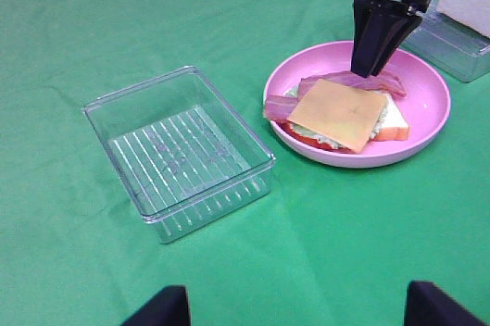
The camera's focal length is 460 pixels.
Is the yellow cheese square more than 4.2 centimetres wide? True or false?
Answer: True
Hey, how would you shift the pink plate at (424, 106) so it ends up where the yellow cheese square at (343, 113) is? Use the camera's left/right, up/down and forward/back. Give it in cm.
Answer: 10.0 centimetres to the left, 1.5 centimetres down and 4.1 centimetres back
